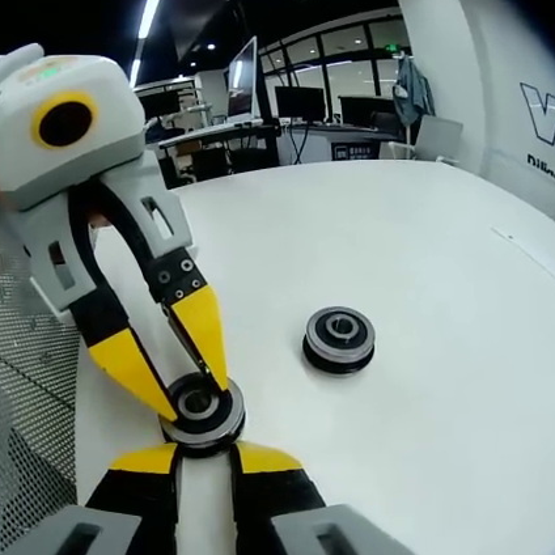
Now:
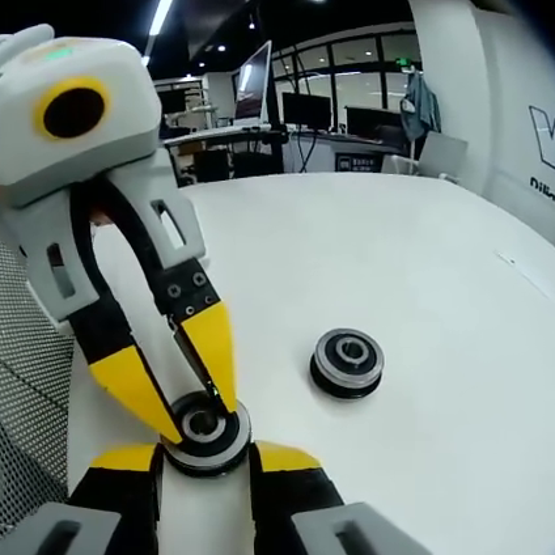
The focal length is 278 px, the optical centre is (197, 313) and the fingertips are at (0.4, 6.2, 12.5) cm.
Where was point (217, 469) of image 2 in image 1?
[211, 446]
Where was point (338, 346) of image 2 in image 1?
[328, 323]
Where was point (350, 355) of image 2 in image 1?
[340, 331]
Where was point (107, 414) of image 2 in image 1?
[111, 403]
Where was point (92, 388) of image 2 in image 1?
[96, 380]
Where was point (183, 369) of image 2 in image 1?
[179, 353]
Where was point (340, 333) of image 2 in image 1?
[331, 311]
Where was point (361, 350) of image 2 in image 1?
[351, 325]
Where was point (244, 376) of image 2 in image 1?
[234, 355]
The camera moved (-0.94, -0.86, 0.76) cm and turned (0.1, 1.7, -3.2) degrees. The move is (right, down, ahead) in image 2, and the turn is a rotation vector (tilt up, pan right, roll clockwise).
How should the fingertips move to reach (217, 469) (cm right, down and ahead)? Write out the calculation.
In image 1: (211, 446)
Lens distortion: too large to triangulate
Depth: about 10.5 cm
Right of the camera: about 0.8 cm
Down from the camera: about 6.7 cm
Offset = (right, down, depth) - fingertips = (0.8, 6.7, 10.5) - (0.4, 6.2, 12.5) = (0.4, 0.5, -2.0) cm
Is that point where the fingertips would close? yes
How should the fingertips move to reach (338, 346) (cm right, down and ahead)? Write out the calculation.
In image 1: (328, 323)
Lens distortion: too large to triangulate
Depth: about 13.6 cm
Right of the camera: about 7.6 cm
Down from the camera: about 1.8 cm
Offset = (right, down, depth) - fingertips = (7.6, 1.8, 13.6) - (0.4, 6.2, 12.5) = (7.2, -4.4, 1.1) cm
Is that point where the fingertips would close? no
